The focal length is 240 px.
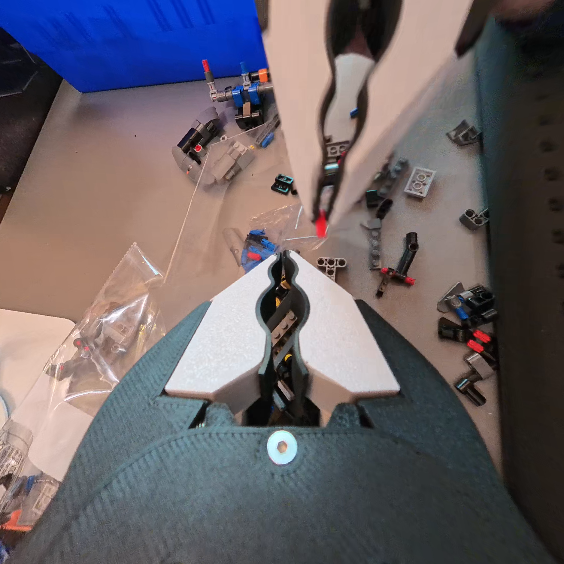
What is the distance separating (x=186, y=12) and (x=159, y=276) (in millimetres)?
240

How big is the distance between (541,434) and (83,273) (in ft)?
1.218

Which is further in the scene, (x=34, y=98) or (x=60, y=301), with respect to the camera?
(x=34, y=98)

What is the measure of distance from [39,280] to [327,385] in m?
0.330

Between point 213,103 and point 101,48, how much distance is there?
127mm

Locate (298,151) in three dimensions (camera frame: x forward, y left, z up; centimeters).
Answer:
(9.3, -0.6, 5.1)

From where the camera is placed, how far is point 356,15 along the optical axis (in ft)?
0.328

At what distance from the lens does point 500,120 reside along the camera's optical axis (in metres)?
0.176

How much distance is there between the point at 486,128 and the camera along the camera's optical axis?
0.605 ft

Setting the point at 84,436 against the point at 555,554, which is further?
the point at 555,554

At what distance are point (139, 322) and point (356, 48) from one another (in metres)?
0.237

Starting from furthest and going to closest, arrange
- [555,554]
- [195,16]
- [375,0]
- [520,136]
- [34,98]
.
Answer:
1. [34,98]
2. [195,16]
3. [520,136]
4. [555,554]
5. [375,0]

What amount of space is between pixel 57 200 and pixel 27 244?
6.0 centimetres

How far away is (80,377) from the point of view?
17.5 centimetres

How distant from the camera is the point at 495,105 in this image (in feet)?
0.594

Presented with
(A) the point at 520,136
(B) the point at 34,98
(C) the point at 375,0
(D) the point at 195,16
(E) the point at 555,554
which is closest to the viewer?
(C) the point at 375,0

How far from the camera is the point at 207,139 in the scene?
25.1 centimetres

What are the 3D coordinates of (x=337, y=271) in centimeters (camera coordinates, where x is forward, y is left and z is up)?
(19.3, -4.5, 0.8)

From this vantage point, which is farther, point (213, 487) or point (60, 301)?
point (60, 301)

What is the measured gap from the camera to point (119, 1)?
0.214 meters

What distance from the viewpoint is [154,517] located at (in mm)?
41

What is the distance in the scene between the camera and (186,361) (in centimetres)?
7.2

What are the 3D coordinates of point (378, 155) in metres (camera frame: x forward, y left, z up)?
(0.090, -0.036, 0.047)
